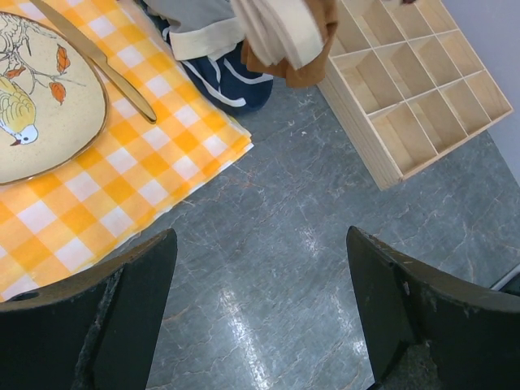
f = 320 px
Q: If this image were projected onto a see-through screen, is the woven checked cloth located at 63,218 on the left or right for viewers behind the screen?
A: Right.
Q: Ignoring the half of the frame that the part of the plate located at 53,93 is missing from, which half remains to look at, left or right?
A: Left.
